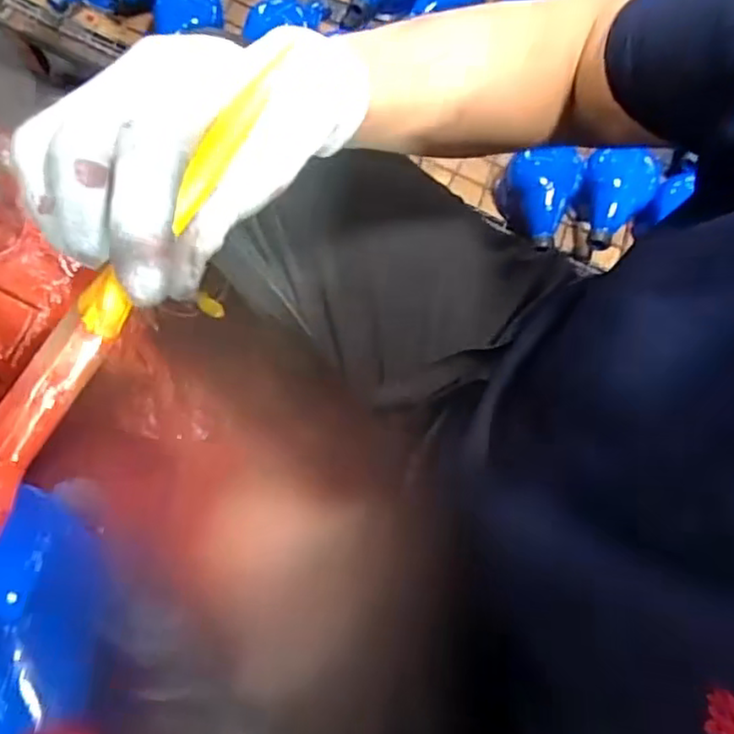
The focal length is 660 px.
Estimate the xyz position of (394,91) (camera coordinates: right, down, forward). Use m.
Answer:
(0.012, -0.134, 0.316)

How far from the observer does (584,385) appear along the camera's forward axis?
12.02 inches

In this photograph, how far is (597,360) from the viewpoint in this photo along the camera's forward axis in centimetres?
30.3

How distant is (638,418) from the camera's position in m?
0.27

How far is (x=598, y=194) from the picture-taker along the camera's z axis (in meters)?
0.76

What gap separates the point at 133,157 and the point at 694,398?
210 millimetres

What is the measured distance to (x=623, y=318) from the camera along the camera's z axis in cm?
29.6

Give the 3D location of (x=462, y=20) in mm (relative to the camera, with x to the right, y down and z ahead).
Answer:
(49, -186, 352)

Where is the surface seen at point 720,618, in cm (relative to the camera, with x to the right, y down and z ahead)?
(10.6, 7.6, 22.0)

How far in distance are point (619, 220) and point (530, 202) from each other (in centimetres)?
9.9

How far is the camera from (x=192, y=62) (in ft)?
0.73

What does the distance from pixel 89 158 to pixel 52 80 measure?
0.86 metres

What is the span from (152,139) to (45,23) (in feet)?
2.45

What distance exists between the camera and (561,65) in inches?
14.08

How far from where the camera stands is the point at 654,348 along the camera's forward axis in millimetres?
275

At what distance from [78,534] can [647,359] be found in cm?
23.7

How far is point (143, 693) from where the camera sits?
26.7 cm
